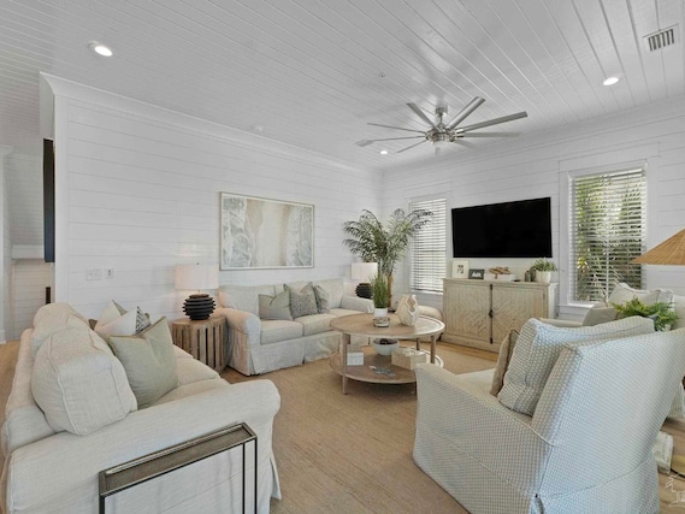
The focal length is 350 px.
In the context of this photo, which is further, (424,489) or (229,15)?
(229,15)

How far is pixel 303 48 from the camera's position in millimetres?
2707

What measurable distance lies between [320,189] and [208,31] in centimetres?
316

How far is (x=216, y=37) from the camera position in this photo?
2583 millimetres

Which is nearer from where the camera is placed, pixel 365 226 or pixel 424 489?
pixel 424 489

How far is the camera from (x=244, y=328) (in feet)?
12.2

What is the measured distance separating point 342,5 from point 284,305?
3.17 meters

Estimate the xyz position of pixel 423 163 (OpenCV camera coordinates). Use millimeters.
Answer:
(1373, -1589, 5841)

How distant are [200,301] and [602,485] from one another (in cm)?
354

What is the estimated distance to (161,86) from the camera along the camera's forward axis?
333cm

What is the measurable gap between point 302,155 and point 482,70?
9.55 ft

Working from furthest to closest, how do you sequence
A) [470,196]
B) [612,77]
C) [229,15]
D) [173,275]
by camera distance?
[470,196]
[173,275]
[612,77]
[229,15]

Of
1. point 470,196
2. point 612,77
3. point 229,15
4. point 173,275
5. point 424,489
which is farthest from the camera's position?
point 470,196

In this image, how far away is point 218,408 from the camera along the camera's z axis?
1.59 m

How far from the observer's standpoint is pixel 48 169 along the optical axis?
3.55 meters

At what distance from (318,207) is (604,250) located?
3.86 metres

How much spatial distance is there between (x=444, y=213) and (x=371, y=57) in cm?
331

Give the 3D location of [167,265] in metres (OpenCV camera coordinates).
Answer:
(-1.99, 0.10, 3.99)

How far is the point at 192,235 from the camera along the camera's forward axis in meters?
4.19

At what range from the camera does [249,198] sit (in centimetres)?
471

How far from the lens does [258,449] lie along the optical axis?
1.69 meters

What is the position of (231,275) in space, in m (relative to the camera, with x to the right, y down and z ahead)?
(-1.44, 0.24, 4.56)

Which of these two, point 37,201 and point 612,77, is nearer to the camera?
point 612,77
